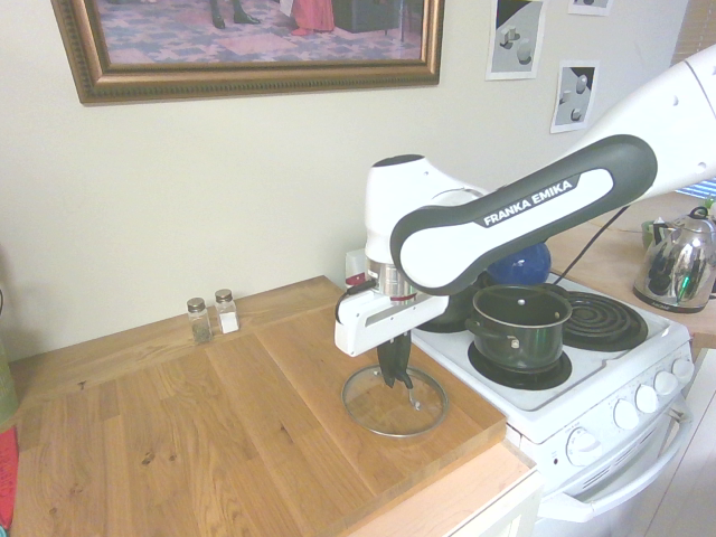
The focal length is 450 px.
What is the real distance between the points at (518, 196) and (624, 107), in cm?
12.3
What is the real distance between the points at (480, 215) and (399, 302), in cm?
21.8
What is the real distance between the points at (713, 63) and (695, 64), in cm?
1.4
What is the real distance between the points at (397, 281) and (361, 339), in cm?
9.3
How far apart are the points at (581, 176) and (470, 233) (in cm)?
10.8
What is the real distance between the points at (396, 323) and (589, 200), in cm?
31.8
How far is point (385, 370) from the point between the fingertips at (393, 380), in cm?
2.9
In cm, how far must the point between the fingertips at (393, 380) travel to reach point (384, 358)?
5.5
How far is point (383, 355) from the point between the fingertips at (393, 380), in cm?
6.1
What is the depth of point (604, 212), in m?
0.401
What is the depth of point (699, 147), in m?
0.381
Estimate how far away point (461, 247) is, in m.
0.446
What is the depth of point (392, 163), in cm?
55.3
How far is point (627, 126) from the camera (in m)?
0.392
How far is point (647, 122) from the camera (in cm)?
38.8
